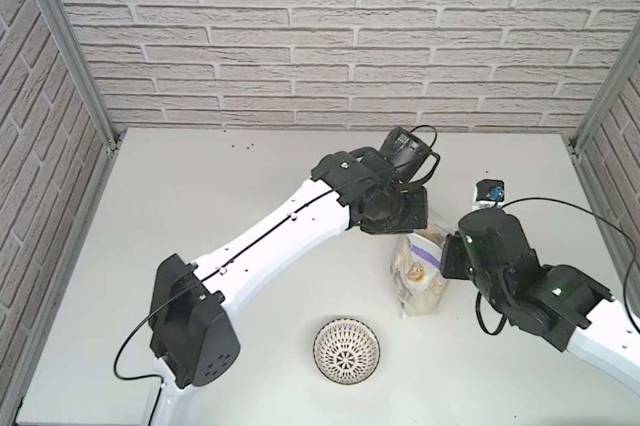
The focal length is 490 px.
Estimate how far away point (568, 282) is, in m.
0.542
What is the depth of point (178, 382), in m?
0.524
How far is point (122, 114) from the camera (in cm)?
121.5
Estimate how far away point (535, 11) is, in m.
1.002
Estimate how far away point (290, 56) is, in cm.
108.3
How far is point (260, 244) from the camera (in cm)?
52.2
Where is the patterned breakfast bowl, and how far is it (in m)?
(346, 350), 0.879 m
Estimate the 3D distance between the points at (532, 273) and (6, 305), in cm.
85.6
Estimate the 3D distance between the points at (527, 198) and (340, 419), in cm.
46.9
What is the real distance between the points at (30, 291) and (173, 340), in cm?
57.9
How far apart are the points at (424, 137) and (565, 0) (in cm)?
42.5
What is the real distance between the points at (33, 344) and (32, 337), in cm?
1.4
